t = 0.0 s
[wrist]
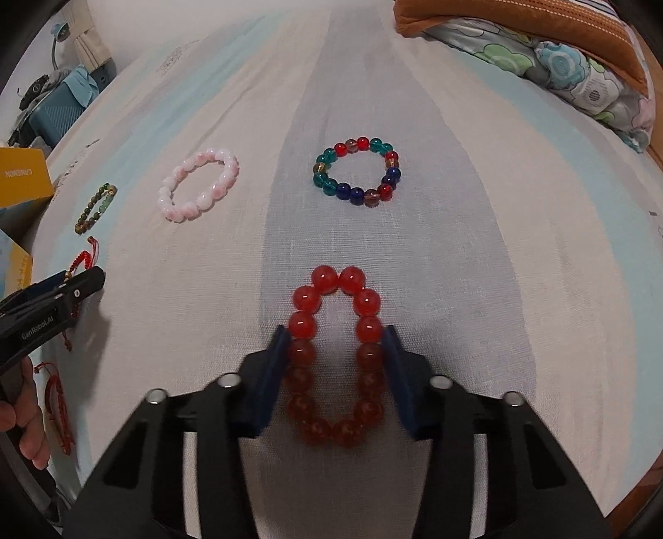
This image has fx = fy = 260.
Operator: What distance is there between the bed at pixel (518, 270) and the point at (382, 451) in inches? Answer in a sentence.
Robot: That's roughly 5.1 inches.
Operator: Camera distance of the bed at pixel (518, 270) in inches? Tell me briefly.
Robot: 5.1 inches or so.
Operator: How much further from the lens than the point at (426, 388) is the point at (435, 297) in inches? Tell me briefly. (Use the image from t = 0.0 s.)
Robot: Around 2.1 inches deeper.
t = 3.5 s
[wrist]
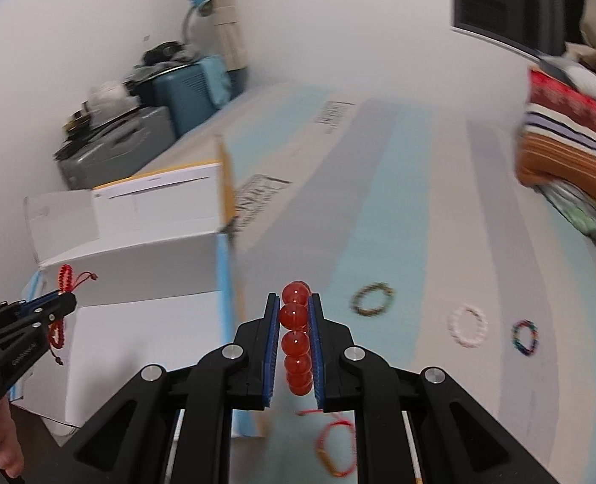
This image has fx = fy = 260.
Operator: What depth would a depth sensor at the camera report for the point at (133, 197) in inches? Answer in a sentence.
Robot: I'd say 19.1 inches.
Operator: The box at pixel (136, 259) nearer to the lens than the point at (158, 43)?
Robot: yes
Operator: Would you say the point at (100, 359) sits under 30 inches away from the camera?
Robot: yes
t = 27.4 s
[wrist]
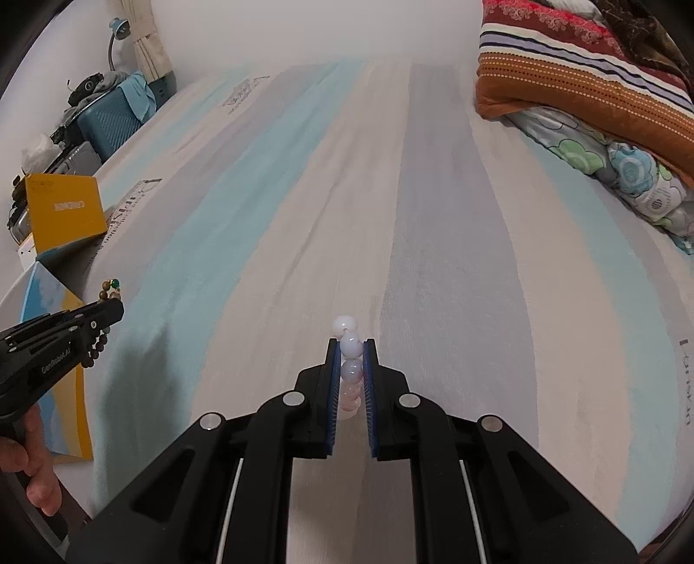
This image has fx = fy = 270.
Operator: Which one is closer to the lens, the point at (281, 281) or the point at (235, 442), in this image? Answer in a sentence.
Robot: I'd say the point at (235, 442).
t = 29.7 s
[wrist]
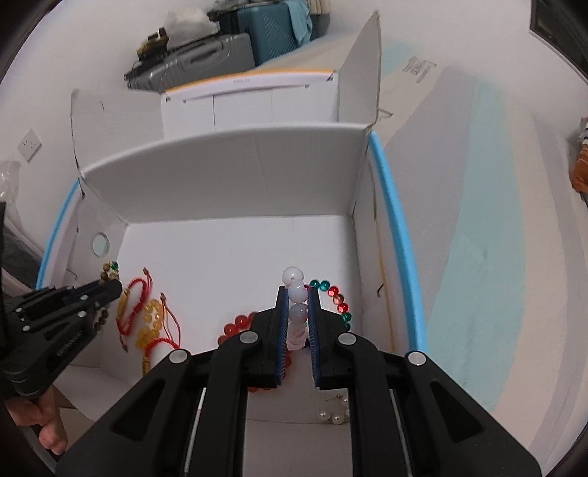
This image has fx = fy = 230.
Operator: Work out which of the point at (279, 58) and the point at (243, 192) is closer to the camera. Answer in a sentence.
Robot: The point at (243, 192) is closest.
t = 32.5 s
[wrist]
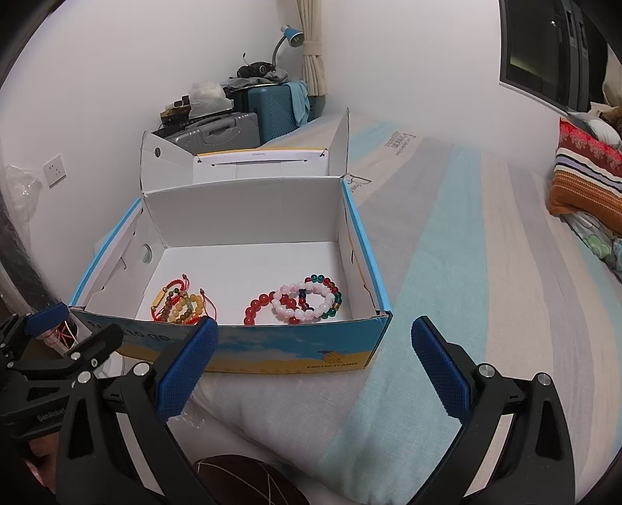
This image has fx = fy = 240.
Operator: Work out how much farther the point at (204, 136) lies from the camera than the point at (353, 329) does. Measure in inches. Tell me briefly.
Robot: About 22.3 inches further away.
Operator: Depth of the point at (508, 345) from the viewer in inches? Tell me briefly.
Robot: About 9.6 inches.
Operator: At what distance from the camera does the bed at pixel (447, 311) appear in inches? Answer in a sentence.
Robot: Its depth is about 11.7 inches.
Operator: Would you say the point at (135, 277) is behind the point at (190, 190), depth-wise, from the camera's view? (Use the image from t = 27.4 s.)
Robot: no
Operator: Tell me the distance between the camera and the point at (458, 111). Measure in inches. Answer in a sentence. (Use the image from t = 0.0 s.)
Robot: I'd say 8.6 inches.
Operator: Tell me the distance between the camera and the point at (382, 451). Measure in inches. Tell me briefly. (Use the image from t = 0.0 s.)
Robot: Looks like 3.7 inches.
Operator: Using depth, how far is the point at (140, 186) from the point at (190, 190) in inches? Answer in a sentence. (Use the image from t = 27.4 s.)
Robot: They're about 8.0 inches apart.
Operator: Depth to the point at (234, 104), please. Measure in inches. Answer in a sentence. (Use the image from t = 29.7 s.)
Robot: That's 13.5 inches.
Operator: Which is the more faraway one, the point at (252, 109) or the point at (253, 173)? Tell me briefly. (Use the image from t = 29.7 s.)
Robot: Looks like the point at (252, 109).
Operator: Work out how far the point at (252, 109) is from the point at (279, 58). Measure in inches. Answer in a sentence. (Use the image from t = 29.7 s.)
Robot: I'd say 20.9 inches.
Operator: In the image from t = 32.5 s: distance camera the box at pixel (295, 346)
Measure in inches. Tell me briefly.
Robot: 7.5 inches, roughly.
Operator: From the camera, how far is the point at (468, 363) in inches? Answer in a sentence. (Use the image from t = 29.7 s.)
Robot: That's 6.4 inches.
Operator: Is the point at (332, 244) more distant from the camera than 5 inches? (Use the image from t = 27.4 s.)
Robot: yes
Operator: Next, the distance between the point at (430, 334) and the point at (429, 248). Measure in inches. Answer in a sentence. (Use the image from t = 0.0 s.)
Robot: I get 1.9 inches.
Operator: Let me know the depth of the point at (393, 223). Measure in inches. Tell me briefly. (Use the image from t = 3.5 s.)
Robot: About 19.6 inches.
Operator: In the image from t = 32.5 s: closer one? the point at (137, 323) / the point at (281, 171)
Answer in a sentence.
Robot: The point at (137, 323) sits closer.
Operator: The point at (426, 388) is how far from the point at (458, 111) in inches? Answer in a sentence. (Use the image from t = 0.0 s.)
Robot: It's about 11.0 inches.
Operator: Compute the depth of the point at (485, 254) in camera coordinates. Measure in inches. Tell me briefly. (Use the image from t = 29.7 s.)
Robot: 8.8 inches, roughly.
